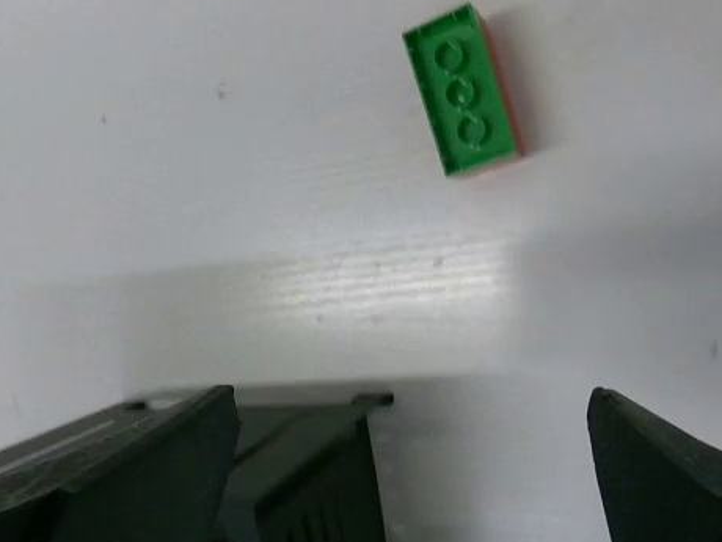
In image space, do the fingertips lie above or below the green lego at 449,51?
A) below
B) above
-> A)
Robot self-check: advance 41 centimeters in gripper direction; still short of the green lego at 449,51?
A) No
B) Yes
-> A)
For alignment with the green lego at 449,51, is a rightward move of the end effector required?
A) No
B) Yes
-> B)
